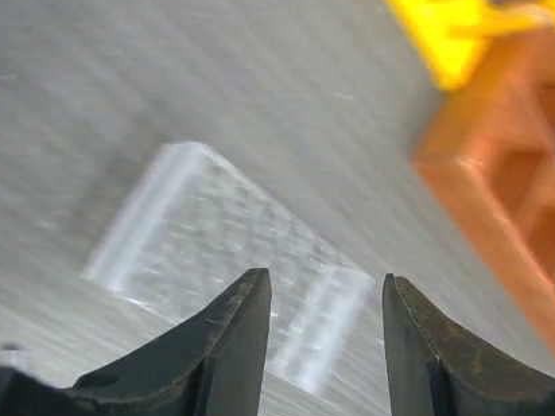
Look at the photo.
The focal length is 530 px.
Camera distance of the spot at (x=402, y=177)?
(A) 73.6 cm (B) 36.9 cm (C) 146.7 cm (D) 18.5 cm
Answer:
B
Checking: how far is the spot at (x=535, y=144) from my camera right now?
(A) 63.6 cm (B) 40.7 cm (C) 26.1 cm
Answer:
B
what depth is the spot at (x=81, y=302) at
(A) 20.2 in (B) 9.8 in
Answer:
B
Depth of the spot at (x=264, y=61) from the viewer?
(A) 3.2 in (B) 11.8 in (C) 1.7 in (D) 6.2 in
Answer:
B
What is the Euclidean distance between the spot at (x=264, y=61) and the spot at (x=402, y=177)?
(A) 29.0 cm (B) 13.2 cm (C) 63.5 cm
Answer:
B
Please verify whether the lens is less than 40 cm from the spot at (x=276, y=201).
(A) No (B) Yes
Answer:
B
